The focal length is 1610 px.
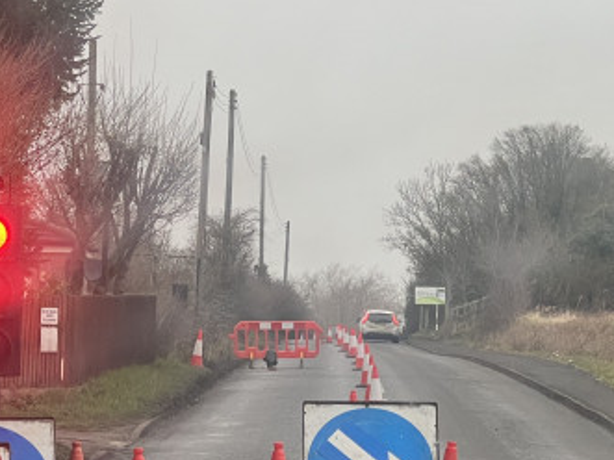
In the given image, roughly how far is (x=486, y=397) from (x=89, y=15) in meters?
10.7

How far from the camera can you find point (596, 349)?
4867 cm

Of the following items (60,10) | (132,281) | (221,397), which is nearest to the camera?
(60,10)

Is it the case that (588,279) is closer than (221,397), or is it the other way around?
(221,397)

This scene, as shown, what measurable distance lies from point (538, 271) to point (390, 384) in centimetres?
3891

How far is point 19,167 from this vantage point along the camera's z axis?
17.6m

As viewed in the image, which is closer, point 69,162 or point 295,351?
point 69,162

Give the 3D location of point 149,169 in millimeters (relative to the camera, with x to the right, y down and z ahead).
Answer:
(-3679, -1406, 37606)

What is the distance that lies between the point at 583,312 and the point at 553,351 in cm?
1017

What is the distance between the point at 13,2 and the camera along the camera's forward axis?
2543cm

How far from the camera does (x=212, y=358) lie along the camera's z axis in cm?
4310

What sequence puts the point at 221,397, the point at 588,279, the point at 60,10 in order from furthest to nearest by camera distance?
the point at 588,279
the point at 221,397
the point at 60,10

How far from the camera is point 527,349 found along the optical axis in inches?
2305

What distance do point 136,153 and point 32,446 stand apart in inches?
1072

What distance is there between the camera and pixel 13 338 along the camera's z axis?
36.8 feet

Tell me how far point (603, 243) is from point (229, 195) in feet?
63.7

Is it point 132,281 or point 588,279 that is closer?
point 132,281

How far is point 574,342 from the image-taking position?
5239 cm

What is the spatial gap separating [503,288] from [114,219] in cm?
4012

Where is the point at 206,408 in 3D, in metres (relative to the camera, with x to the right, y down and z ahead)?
(-1.73, 3.10, 27.82)

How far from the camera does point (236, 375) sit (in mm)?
39587

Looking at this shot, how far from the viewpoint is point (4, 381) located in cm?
2612

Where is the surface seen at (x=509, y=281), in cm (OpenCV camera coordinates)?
(931, 235, 7463)
